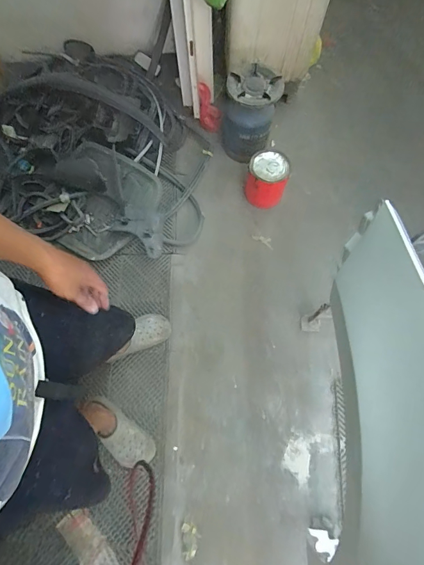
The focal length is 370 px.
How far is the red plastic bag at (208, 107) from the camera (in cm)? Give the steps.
Edges: (207, 85), (209, 132)
Physical span ≈ 21.9 cm
Span in the image = √((209 − 207)² + (132 − 85)²) = 47 px
Distance from the camera = focal length × physical span ÷ span in the image = 370 × 21.9 ÷ 47 = 172.4 cm
